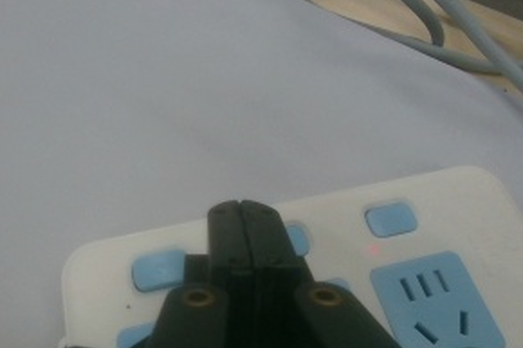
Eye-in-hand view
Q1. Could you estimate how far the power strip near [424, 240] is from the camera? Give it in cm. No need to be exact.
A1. 14 cm

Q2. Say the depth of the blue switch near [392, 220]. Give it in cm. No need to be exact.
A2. 14 cm

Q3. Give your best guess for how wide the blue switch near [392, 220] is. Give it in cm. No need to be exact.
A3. 1 cm

